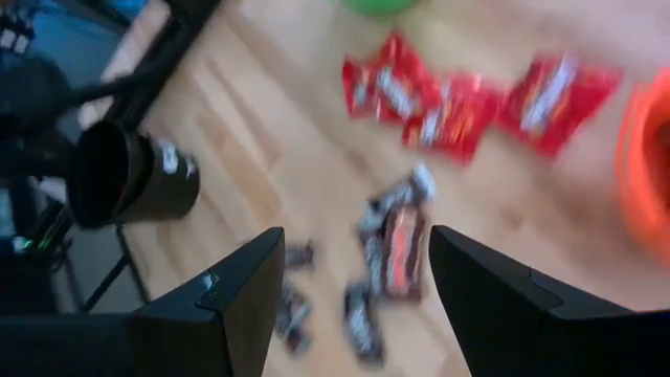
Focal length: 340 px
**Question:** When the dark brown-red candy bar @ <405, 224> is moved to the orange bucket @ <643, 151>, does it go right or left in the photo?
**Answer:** right

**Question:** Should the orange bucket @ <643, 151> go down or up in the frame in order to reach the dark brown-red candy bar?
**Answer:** down

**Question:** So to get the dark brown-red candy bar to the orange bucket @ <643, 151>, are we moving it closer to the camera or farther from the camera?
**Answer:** closer

